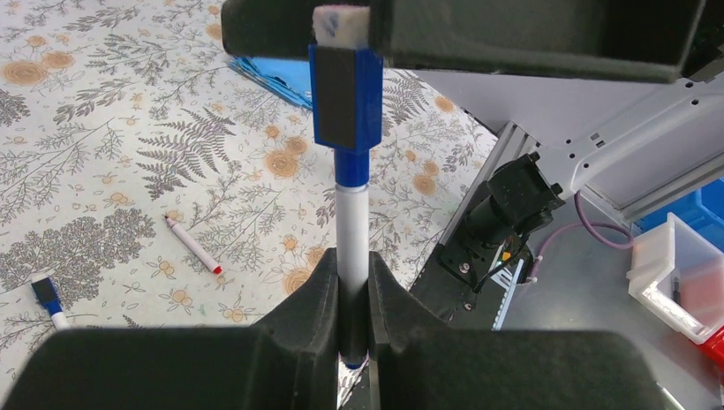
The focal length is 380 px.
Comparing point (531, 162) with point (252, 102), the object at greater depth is point (252, 102).
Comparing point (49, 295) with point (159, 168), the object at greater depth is point (159, 168).
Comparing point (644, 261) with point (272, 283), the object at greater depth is point (644, 261).
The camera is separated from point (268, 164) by 50.5 centimeters.
